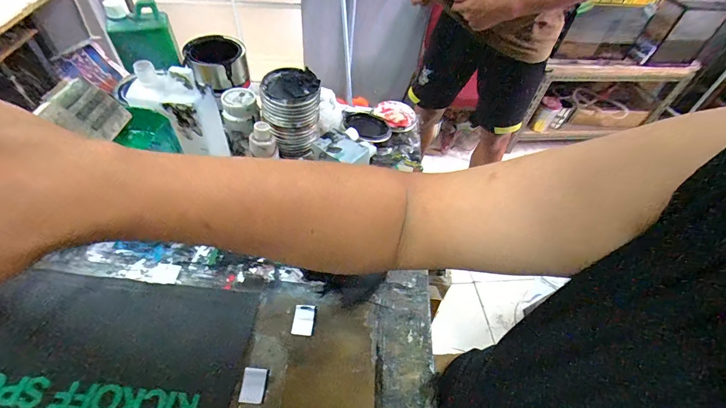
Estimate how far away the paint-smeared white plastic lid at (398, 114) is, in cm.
80.2
